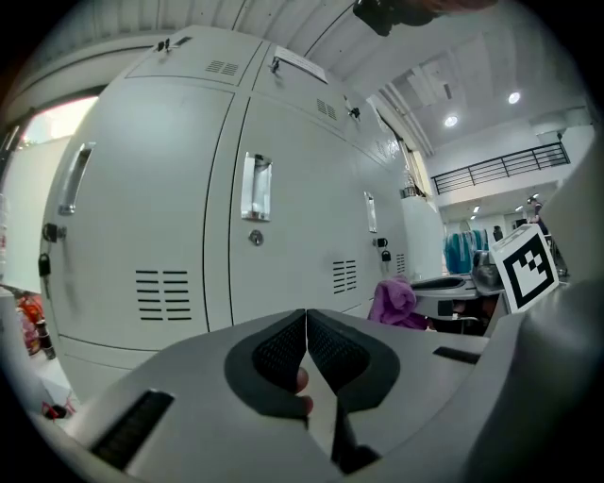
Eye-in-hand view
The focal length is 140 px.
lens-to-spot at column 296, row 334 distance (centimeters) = 9.0
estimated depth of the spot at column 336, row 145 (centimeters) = 29.1
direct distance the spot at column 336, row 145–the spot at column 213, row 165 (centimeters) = 26.8
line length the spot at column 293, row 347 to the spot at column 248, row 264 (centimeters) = 11.4
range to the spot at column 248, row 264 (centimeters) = 17.0
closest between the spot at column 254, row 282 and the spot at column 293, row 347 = spot at column 293, row 347
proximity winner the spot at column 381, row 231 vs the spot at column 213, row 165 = spot at column 213, row 165
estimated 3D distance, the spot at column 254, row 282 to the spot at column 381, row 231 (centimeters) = 33.9
